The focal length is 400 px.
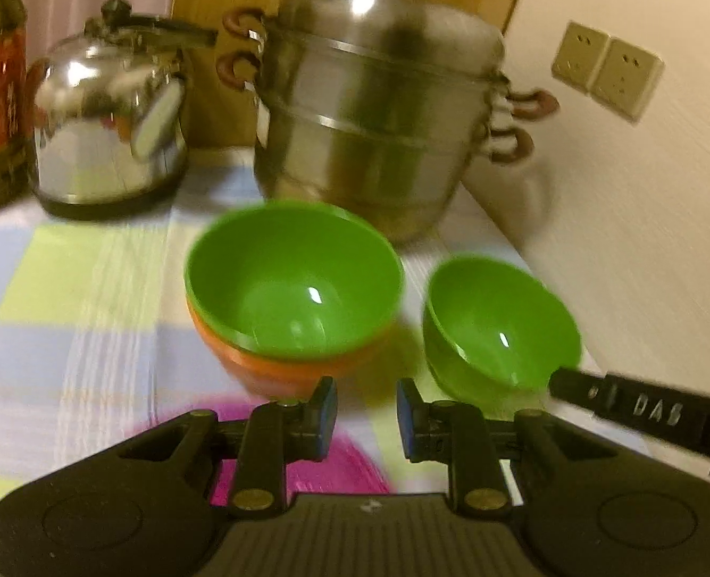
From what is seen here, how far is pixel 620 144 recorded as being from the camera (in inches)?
14.41

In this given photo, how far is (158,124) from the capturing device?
0.33 meters

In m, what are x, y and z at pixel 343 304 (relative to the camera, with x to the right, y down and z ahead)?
(-0.009, 0.013, 0.317)

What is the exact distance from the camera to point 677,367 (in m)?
0.30

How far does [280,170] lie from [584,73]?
0.40 metres

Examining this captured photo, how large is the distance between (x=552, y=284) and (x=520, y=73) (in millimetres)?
332

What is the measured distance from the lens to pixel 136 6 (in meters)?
0.91

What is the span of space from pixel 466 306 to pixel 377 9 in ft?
0.95

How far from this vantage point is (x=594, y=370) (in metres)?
0.40

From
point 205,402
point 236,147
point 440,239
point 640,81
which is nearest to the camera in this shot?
point 205,402

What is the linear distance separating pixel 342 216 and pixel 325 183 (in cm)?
8.8

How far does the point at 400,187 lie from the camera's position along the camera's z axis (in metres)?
0.39

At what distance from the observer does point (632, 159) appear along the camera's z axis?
1.158ft

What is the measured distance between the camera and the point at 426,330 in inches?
11.94

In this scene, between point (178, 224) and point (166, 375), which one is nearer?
point (166, 375)

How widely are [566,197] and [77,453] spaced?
23.11 inches

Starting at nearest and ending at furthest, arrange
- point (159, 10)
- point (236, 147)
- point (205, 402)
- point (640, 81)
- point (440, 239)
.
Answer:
point (205, 402) → point (640, 81) → point (440, 239) → point (236, 147) → point (159, 10)

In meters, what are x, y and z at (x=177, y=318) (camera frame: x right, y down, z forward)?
(-0.156, 0.026, 0.324)

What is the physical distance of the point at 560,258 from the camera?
47.2cm

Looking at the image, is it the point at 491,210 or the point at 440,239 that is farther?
the point at 491,210

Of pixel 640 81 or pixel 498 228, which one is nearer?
pixel 640 81

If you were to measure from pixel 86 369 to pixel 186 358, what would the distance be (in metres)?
0.09

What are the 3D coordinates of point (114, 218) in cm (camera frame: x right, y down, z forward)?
(-27.8, -8.0, 39.1)
